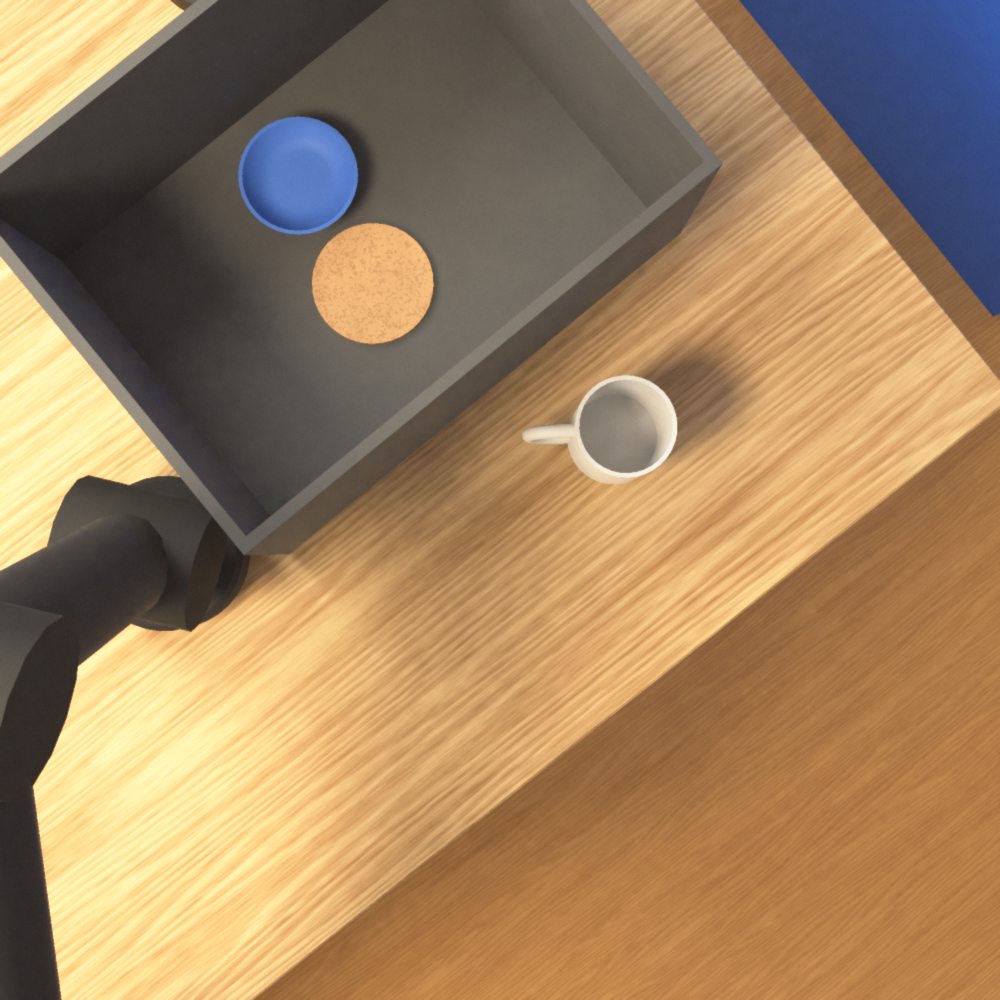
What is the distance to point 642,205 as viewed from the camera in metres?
0.937

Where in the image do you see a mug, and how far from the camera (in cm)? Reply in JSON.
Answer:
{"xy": [616, 430], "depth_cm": 92.8}

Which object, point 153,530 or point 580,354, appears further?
point 580,354

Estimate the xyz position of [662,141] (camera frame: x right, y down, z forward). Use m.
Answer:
(0.111, -0.245, 0.808)

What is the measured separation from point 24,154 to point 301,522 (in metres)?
0.298

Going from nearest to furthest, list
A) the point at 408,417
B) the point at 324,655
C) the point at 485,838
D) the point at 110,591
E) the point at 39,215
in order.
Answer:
the point at 110,591 → the point at 408,417 → the point at 39,215 → the point at 324,655 → the point at 485,838

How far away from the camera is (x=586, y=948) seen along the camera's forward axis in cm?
156.4

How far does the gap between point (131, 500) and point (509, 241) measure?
13.95 inches

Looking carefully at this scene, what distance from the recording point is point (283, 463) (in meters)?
0.925

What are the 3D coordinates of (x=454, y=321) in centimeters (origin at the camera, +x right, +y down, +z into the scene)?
(-3.6, -14.1, 93.1)

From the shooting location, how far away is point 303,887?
91.4cm

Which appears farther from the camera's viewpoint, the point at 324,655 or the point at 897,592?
the point at 897,592

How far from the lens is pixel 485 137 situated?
0.938m

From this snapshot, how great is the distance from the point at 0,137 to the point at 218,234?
191 millimetres

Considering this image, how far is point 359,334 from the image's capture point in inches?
36.47

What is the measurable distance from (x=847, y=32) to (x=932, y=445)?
741 millimetres

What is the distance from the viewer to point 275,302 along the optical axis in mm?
931

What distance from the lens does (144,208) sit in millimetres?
933
